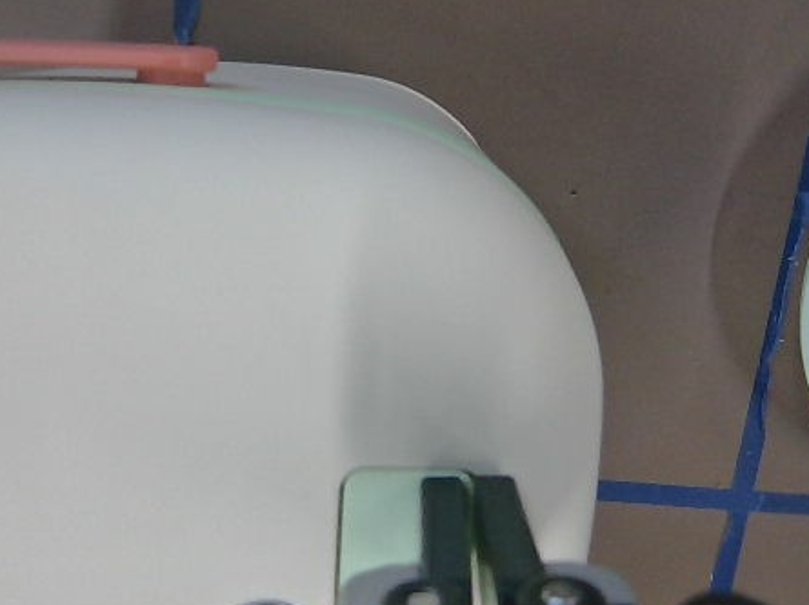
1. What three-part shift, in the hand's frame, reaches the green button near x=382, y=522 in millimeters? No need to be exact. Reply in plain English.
16 mm to the left, 3 mm up and 2 mm back to reach the green button near x=382, y=522.
